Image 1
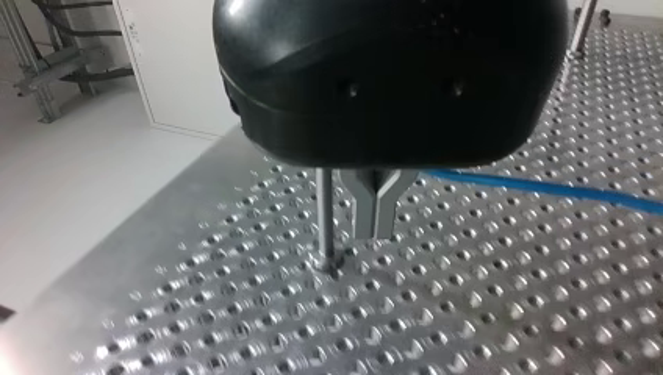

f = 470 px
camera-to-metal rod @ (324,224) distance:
25 centimetres
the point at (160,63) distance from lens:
154 centimetres
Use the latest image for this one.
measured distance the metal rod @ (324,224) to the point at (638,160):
24 centimetres
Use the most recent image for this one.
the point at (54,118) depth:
179 centimetres
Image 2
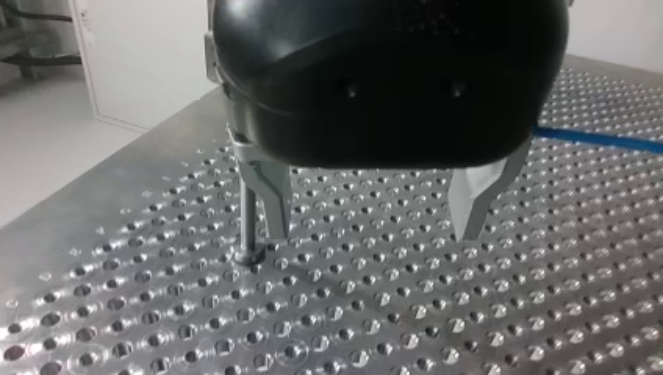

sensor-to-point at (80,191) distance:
30 centimetres
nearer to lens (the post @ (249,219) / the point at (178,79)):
the post @ (249,219)
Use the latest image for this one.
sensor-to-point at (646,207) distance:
36 centimetres
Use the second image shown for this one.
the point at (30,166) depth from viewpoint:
142 centimetres
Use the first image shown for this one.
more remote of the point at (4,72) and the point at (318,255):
the point at (4,72)
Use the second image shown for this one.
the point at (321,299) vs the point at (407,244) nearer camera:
the point at (321,299)
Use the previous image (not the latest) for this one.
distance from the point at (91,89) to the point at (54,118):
20 centimetres
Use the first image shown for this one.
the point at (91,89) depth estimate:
192 centimetres
